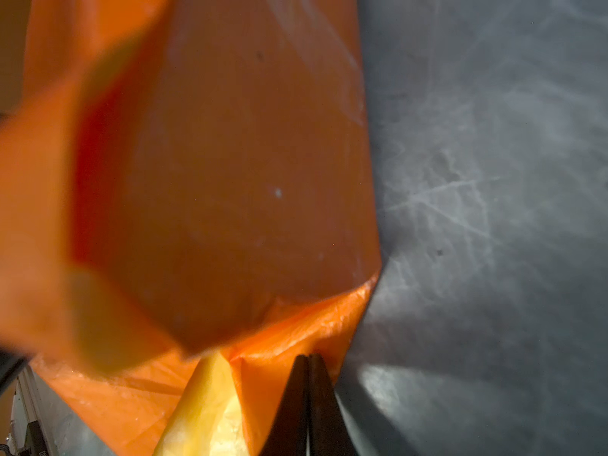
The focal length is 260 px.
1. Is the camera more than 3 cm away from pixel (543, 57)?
yep
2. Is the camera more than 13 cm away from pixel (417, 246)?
nope
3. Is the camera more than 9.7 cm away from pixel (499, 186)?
nope
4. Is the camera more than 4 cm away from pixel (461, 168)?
yep
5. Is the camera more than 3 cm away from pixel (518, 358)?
yep
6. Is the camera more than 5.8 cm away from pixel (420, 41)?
yep
